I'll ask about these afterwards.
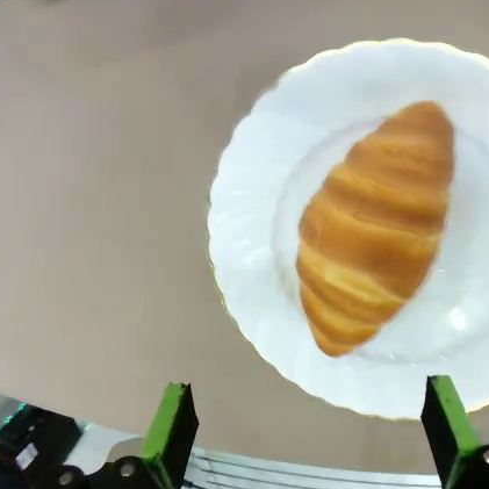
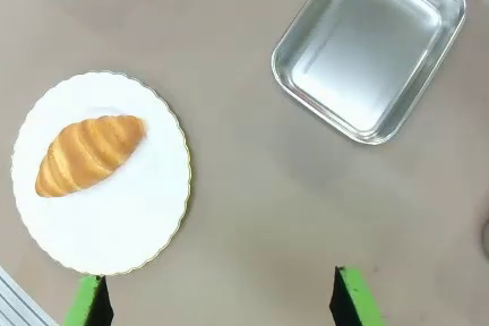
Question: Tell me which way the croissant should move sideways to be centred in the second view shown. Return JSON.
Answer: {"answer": "right"}

